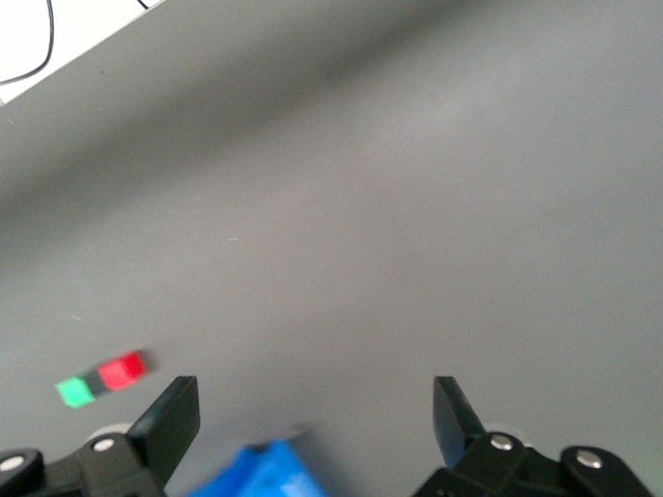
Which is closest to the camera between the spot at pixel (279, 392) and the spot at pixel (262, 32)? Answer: the spot at pixel (262, 32)
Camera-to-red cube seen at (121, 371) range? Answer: 553 millimetres
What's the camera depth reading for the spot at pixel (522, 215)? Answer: 532 millimetres
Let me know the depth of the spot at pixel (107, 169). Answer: 543 millimetres
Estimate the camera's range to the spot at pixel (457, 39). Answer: 500 millimetres
